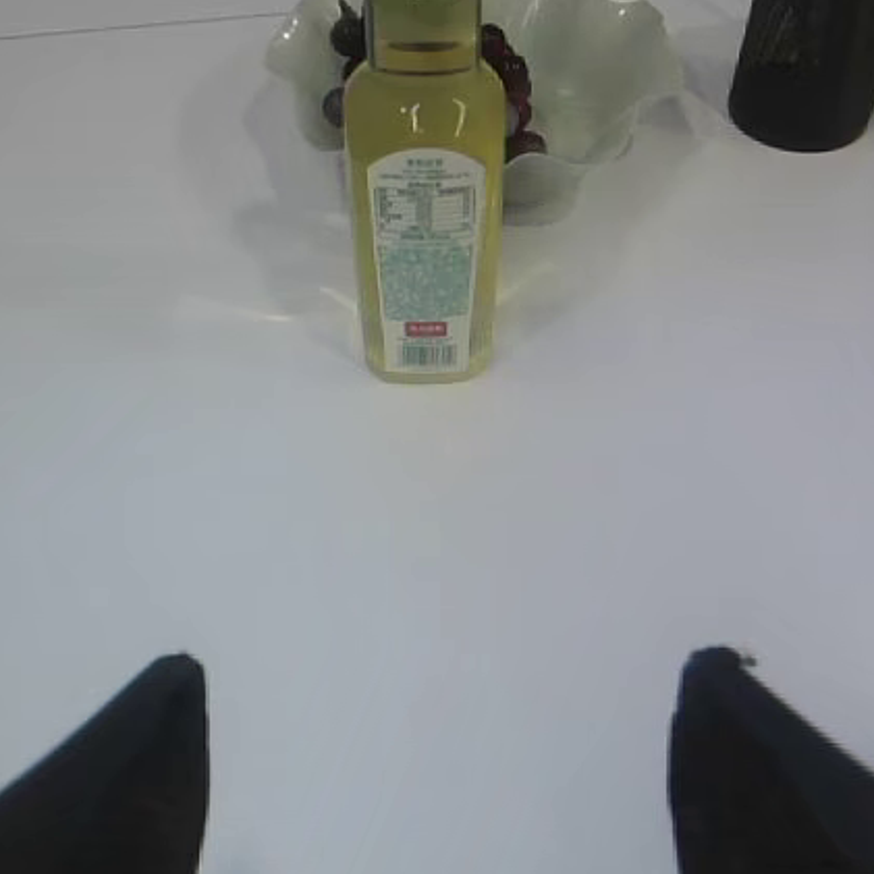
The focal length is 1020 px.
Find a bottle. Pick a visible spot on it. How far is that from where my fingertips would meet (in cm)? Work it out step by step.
Where the fingertips would meet: pixel (437, 723), depth ≈ 12.0 cm
Bottle: pixel (422, 198), depth ≈ 38.4 cm
Ahead = object depth − fingertip depth = 38.4 − 12.0 = 26.4 cm
Right of the fingertips ≈ -0.1 cm
Down from the fingertips ≈ -12.8 cm
Distance = √(ahead² + right² + down²) = √(26.4² + (-0.1)² + (-12.8)²) = 29.3 cm
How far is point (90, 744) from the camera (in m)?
0.095
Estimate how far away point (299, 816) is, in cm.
34.3
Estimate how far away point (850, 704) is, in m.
0.364
